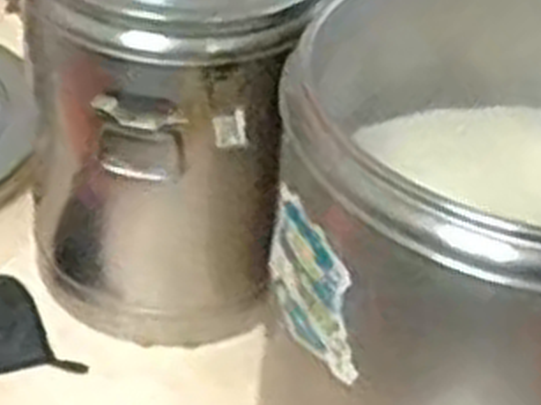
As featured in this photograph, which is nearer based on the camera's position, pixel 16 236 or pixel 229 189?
pixel 229 189

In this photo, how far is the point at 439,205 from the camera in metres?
0.769

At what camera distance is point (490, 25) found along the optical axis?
1.146 meters

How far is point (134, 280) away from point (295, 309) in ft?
0.890

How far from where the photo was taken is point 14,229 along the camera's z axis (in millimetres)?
1272

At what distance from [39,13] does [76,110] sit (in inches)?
3.53

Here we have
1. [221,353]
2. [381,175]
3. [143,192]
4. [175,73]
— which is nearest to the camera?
[381,175]

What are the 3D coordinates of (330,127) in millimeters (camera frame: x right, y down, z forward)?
(40, -50, 805)

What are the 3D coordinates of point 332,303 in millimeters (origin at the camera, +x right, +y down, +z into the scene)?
(44, 72, 858)

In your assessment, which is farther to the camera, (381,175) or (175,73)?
(175,73)

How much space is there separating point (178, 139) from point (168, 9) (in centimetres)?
11.0

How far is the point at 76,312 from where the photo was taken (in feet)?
3.964

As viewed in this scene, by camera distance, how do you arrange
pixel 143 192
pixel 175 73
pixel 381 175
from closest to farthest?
pixel 381 175
pixel 175 73
pixel 143 192

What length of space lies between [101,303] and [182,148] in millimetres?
252

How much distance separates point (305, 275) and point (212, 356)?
12.64 inches

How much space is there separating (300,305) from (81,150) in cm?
27.1

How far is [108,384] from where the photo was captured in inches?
45.33

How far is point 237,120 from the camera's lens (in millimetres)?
982

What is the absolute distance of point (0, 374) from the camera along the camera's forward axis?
1.136m

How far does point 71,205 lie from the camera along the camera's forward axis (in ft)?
3.716

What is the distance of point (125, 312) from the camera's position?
1.190m

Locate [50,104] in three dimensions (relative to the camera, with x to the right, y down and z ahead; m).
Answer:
(-0.198, -0.088, 1.079)

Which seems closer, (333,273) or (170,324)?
(333,273)
